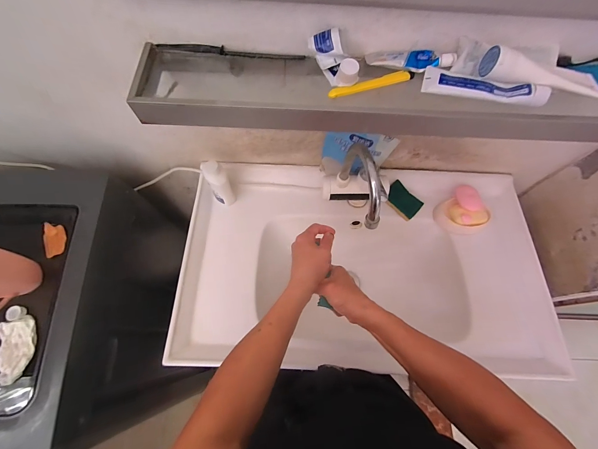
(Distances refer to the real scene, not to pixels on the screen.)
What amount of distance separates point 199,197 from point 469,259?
0.665 m

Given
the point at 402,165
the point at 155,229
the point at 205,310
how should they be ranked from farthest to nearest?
the point at 155,229
the point at 402,165
the point at 205,310

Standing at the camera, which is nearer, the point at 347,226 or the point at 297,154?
the point at 297,154

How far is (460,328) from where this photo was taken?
620mm

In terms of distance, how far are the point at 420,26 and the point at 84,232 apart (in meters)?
0.689

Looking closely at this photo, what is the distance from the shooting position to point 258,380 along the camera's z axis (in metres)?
0.334

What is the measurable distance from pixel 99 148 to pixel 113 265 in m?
0.311

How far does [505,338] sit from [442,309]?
0.130 metres

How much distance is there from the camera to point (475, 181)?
0.710 m

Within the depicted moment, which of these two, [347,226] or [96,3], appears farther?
[347,226]

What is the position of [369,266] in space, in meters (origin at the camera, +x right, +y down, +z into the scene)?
(0.201, 0.119, 0.771)

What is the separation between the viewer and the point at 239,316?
2.141ft

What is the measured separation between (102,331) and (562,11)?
3.047 feet

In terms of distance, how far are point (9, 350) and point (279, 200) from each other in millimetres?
594

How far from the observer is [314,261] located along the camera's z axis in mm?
428

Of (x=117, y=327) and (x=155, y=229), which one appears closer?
(x=117, y=327)

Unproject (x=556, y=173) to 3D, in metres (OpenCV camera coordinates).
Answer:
(0.631, -0.125, 0.664)

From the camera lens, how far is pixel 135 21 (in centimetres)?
38.9

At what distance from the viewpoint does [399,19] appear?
1.226 feet

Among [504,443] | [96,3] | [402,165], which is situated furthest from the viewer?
[402,165]

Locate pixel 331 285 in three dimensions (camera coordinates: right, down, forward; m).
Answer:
(0.054, 0.102, 0.450)

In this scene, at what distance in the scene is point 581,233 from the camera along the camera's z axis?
0.605 m

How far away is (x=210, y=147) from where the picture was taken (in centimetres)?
64.3
